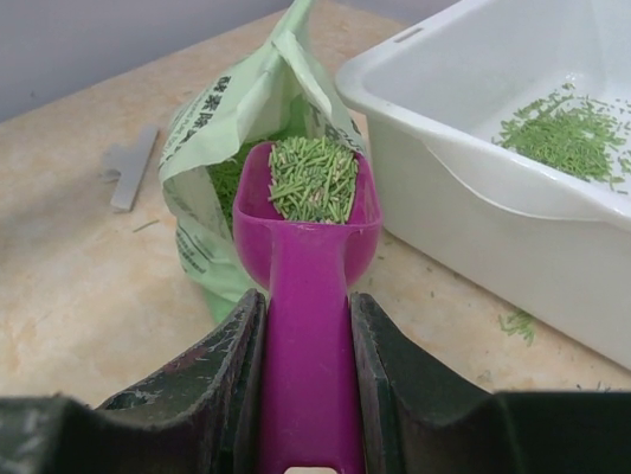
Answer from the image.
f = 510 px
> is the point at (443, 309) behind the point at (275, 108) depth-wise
Yes
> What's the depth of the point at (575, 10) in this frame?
Roughly 57.6 cm.
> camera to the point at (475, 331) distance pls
38.4 cm, roughly.
